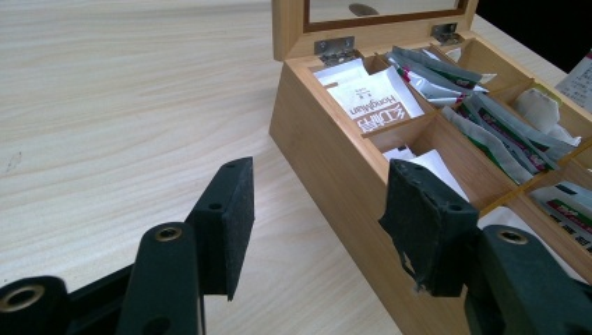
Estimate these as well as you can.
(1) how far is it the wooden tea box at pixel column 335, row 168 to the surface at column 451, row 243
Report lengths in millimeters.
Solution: Estimated: 124 mm.
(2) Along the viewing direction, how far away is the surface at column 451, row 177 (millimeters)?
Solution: Depth: 212 mm.
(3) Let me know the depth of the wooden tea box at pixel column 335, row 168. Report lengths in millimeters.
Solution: Roughly 195 mm from the viewpoint.
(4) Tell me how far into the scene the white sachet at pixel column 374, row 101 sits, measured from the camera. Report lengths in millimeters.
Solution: Its depth is about 215 mm.
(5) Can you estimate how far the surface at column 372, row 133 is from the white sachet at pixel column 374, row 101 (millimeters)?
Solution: I get 45 mm.
